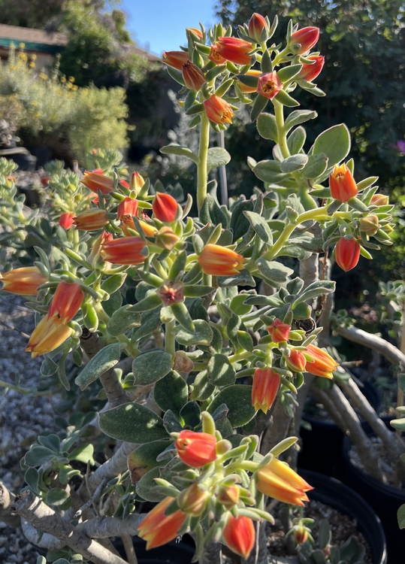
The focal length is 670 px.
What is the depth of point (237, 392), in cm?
35.7
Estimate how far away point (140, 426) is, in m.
0.35
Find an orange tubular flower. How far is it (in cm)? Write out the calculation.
Position in the image: (282, 483)
Endpoints: (258, 469), (307, 498)
Apparent size = sqrt((307 - 258)**2 + (498 - 469)**2) = 57 px
True size ~ 2.7 cm
Depth = focal length * true size / apparent size = 670 * 2.7 / 57 = 31.7 cm
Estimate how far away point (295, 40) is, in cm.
35.4
